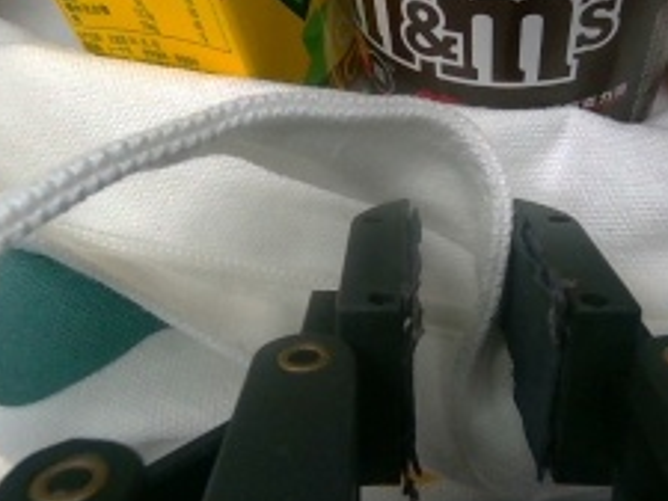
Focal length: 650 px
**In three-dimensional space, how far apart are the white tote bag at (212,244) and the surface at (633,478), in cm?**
7

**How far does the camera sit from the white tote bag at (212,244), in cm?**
10

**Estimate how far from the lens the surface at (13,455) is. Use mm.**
106

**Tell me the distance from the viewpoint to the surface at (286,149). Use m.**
0.08

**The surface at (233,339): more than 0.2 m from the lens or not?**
No

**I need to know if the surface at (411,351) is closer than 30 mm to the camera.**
No

